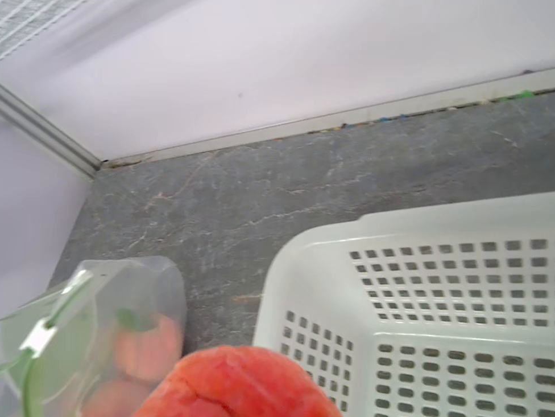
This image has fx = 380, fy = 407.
(1) Seen from the camera, which is farther off, point (331, 216) or point (121, 41)?
(1) point (121, 41)
(2) point (331, 216)
Solution: (1)
(2) Of point (363, 403) and point (215, 327), which has the smaller depth?
(1) point (363, 403)
(2) point (215, 327)
Solution: (1)
(3) Which is farther from the spot the photo was taken from, point (417, 255) or point (379, 333)?
(1) point (379, 333)
(2) point (417, 255)
Solution: (1)
(4) Report the depth value at point (79, 260).
(1) 58.7cm
(2) 97.0cm
Solution: (1)
